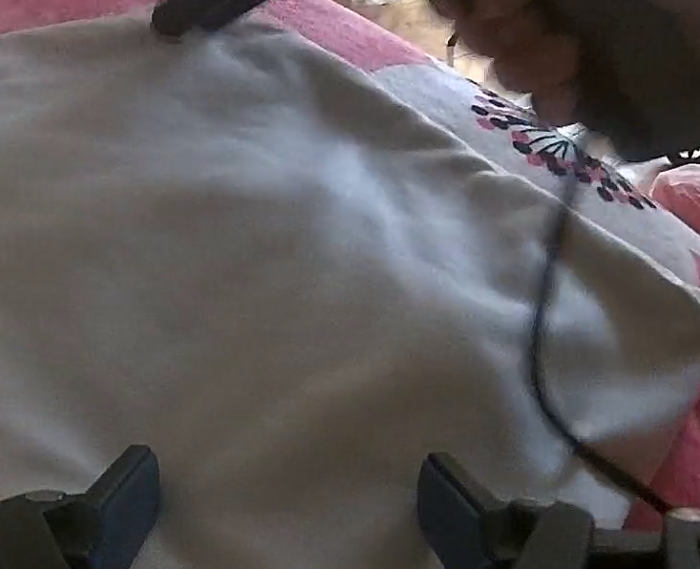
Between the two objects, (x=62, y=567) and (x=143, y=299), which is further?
(x=143, y=299)

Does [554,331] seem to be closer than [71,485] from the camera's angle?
No

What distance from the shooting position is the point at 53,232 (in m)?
0.200

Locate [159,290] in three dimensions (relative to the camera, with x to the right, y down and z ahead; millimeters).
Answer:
(-53, 2, 193)

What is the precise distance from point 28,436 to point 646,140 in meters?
0.190

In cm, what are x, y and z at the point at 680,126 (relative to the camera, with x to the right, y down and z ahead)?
(9.9, -4.7, 19.3)

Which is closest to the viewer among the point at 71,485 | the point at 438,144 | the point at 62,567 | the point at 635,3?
the point at 62,567

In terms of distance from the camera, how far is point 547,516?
9.7 cm

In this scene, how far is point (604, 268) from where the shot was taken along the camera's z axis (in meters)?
0.250

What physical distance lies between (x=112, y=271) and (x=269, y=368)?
54mm

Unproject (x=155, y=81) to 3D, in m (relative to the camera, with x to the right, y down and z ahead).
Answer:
(-0.076, -0.080, 0.266)

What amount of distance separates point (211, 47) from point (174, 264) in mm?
133

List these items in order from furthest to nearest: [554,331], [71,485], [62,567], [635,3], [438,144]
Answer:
1. [438,144]
2. [554,331]
3. [635,3]
4. [71,485]
5. [62,567]

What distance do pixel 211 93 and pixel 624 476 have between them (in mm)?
202

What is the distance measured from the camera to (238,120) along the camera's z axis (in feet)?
0.851

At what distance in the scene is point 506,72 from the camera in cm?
21.8

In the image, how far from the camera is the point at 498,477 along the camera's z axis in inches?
6.99

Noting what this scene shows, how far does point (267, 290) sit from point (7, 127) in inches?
4.63

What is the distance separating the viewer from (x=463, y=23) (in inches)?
8.50

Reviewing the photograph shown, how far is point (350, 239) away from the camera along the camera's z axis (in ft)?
0.711

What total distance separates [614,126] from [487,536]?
14.8 cm

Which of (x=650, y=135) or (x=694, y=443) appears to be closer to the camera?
(x=650, y=135)

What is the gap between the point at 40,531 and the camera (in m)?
0.087
